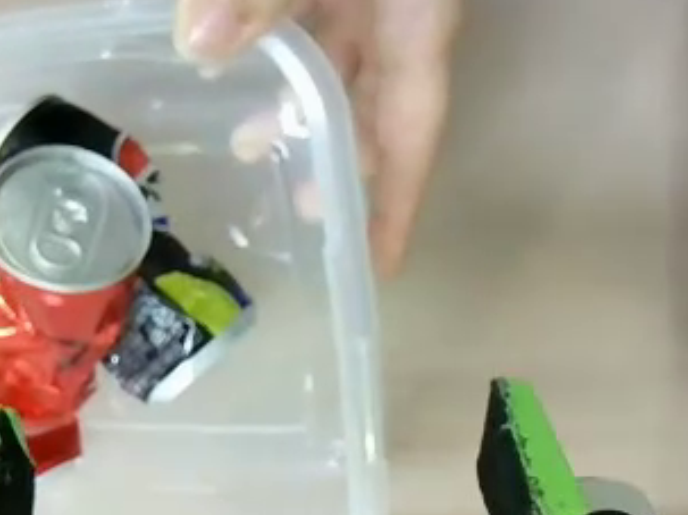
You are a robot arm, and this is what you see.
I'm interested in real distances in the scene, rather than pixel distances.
The straight-line distance between point (x=573, y=321) and point (x=621, y=105) is 10 centimeters.
Point (x=412, y=307) has a depth from the camera of 40 centimeters.
The z-distance from the camera to point (x=505, y=289) is 39 centimeters.
